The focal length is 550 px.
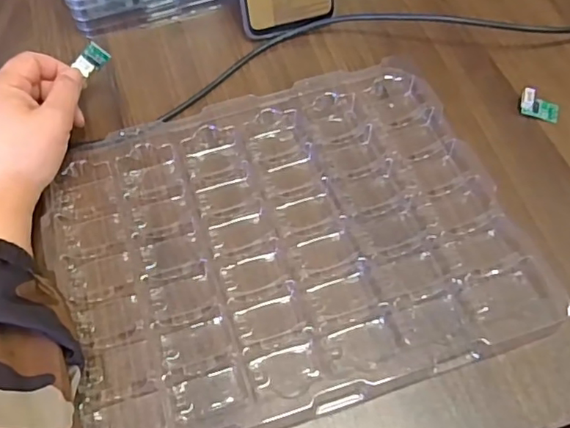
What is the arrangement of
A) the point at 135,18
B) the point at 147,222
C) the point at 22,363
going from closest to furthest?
the point at 22,363 → the point at 147,222 → the point at 135,18

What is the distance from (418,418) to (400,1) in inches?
13.00

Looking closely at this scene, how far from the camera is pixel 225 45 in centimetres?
43.8

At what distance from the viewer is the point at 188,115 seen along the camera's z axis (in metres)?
0.403

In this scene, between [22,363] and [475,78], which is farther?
[475,78]

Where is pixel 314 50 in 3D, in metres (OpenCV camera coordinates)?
(0.023, -0.132, 0.439)

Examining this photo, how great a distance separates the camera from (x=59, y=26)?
0.451 meters

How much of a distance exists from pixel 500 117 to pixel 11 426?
0.361 metres

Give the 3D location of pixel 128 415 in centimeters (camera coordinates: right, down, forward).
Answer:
(-8.7, 11.0, 30.6)

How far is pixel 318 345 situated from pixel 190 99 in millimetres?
207

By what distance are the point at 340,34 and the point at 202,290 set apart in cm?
24.1

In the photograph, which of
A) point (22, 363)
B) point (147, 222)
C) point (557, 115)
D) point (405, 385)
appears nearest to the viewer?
point (22, 363)

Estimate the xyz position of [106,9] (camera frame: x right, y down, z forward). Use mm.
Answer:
(-149, -171, 443)

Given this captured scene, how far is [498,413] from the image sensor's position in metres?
0.313

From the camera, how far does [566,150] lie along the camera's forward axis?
39.7 cm

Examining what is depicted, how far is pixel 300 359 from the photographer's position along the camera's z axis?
0.320 meters

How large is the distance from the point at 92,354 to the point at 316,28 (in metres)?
0.298

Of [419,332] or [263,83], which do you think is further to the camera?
[263,83]

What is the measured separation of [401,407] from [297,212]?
0.132 m

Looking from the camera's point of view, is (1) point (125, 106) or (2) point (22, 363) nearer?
(2) point (22, 363)

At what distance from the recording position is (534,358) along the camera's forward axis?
1.079ft

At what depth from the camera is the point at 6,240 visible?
0.309m

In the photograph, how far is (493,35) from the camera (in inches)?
17.47
